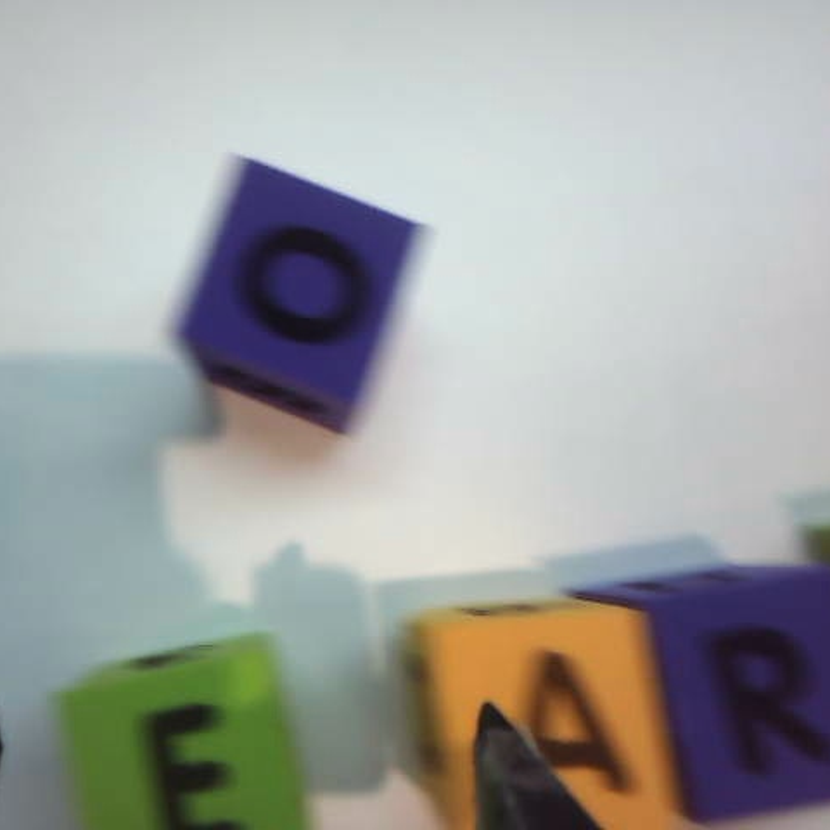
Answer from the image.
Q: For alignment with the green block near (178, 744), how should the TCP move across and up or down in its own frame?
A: 0.020 metres to the left, then 0.069 metres down
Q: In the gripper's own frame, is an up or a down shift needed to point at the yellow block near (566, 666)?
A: down
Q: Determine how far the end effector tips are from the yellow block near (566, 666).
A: about 0.109 metres
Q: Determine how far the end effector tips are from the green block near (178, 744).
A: about 0.089 metres
